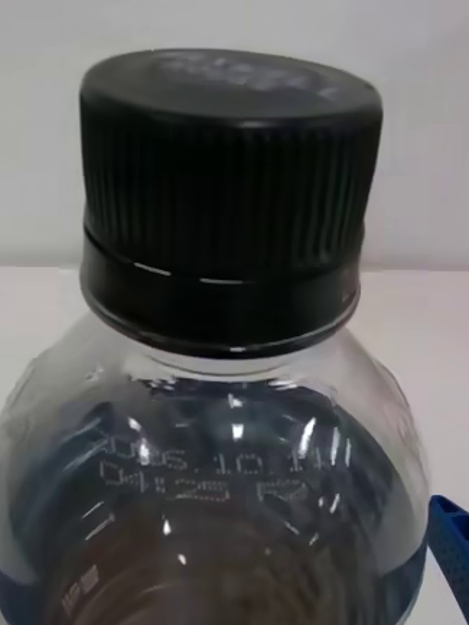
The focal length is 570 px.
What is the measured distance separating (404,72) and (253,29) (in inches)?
3.68

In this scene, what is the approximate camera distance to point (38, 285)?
37.5cm

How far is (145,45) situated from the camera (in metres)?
0.328

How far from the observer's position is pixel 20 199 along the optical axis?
14.61 inches

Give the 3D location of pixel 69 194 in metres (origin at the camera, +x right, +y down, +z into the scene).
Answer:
(-0.107, -0.076, 0.371)

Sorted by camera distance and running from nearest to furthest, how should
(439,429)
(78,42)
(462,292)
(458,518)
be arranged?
(458,518)
(439,429)
(78,42)
(462,292)

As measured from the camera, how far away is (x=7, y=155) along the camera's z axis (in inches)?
13.98

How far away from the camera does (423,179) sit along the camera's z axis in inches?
15.14

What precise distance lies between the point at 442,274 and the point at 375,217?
7.0 centimetres

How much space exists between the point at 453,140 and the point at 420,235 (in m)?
0.066

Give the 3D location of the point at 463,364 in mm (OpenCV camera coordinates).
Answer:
(135, 31, 335)

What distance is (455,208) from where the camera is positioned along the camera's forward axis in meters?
0.398

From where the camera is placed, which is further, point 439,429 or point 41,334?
point 41,334

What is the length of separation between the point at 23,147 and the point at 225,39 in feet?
0.449

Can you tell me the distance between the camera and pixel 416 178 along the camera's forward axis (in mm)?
384

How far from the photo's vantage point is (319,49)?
337 mm

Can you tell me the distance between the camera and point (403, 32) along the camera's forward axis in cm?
33.6

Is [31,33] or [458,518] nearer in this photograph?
[458,518]

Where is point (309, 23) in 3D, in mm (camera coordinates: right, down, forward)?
(42, -160, 330)

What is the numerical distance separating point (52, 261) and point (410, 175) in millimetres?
249

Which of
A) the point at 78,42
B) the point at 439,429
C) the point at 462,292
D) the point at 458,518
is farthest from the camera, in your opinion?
the point at 462,292

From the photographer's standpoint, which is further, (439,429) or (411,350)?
(411,350)

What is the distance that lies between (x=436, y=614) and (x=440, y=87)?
0.294 m
